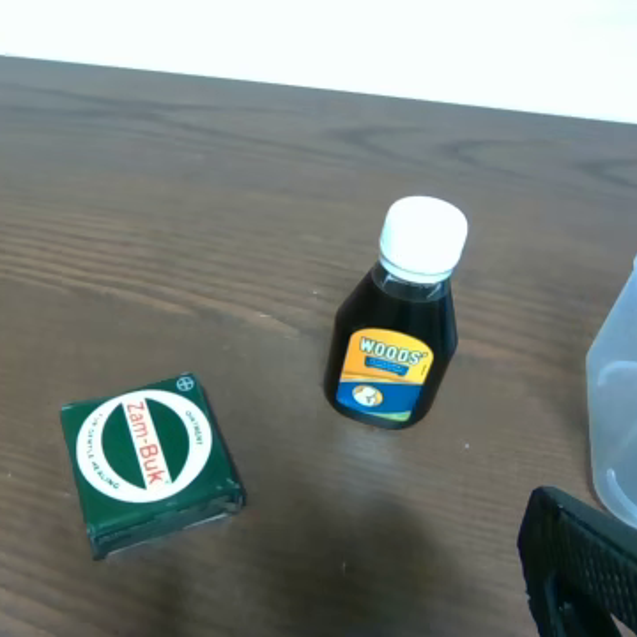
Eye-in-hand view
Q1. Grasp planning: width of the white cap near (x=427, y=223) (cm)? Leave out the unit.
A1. 2.9

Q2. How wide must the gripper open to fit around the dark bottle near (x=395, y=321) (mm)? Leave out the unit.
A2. 44

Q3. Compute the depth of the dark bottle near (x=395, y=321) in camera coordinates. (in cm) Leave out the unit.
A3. 23.6

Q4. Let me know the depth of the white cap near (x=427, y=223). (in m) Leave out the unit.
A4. 0.215

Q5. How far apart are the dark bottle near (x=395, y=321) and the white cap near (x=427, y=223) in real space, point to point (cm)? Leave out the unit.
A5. 4.3

